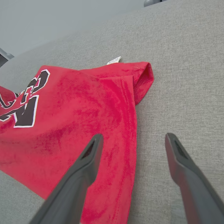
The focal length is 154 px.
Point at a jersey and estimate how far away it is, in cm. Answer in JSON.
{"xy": [63, 124], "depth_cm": 17.3}
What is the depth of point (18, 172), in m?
0.182
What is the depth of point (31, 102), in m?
0.194
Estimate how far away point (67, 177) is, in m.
0.069
